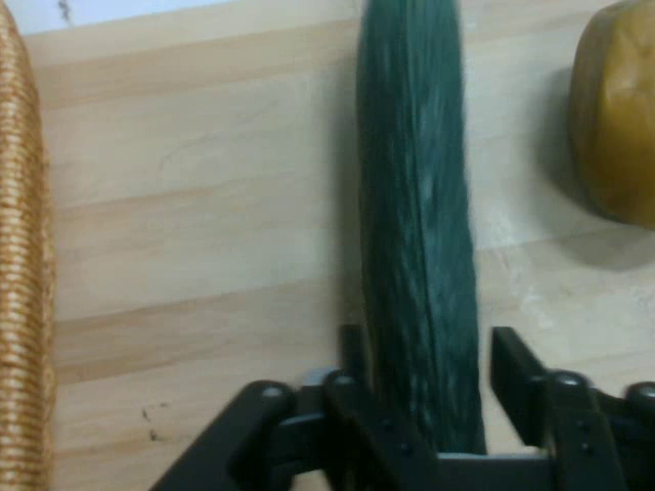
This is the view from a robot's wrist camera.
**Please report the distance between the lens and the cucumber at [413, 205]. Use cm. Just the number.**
18.4

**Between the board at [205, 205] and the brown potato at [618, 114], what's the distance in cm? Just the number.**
15.8

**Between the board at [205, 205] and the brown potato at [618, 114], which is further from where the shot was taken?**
board

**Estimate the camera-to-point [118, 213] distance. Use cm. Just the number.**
25.4

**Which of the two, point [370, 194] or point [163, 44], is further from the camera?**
point [163, 44]

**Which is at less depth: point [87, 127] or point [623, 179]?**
point [623, 179]

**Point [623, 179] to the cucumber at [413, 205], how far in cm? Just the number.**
8.6

